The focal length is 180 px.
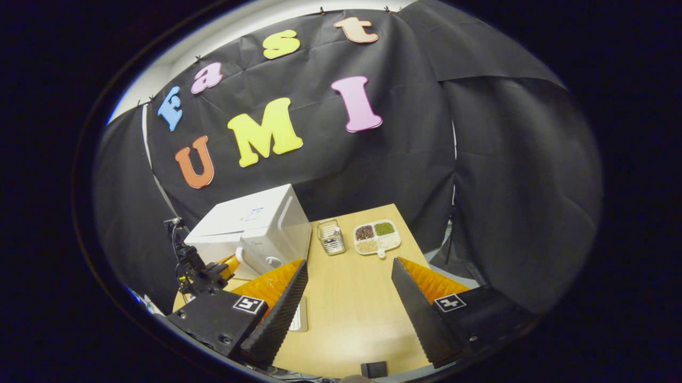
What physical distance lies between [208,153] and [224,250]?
66.8cm

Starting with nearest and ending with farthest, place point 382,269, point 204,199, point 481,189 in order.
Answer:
point 382,269, point 481,189, point 204,199

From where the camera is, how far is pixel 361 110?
2.245 ft

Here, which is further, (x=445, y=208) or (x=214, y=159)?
(x=445, y=208)

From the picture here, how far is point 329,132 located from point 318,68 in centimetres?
39.1

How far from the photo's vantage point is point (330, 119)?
2.316 feet

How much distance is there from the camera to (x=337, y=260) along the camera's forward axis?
53.6cm

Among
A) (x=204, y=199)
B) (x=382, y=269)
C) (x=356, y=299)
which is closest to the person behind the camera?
(x=356, y=299)

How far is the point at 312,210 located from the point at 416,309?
2.764 feet

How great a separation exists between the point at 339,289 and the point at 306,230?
305mm

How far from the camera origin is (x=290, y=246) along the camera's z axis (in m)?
0.47

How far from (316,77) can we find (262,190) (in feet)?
2.32

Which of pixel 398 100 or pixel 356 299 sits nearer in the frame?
pixel 356 299

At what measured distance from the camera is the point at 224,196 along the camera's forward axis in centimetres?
80.9

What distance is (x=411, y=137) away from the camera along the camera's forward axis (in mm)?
750

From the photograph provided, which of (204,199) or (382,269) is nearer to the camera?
(382,269)

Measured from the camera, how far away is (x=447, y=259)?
109.3cm

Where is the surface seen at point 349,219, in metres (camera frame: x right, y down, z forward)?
(0.027, 0.119, 0.750)

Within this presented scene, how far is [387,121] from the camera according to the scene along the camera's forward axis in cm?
71.6

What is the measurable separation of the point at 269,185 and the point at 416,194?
2.592 ft

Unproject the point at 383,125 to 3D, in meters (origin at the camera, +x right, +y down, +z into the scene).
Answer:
(0.185, -0.373, 0.724)

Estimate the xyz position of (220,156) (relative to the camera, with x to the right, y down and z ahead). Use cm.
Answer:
(-65.7, -24.0, 71.8)

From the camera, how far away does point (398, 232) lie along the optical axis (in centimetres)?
58.3
